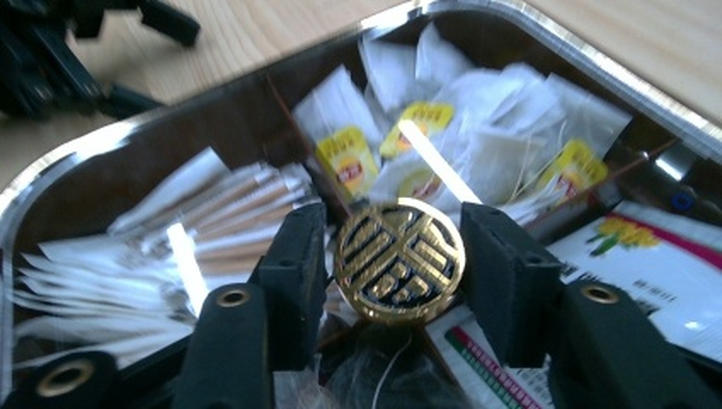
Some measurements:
Straight-line distance, the metal tray near (75, 162) to the round gold-and-black medallion near (401, 259): 0.15 metres.
The round gold-and-black medallion near (401, 259) appears at a camera distance of 0.09 metres.
The physical width of the round gold-and-black medallion near (401, 259) comes out to 0.03 metres.
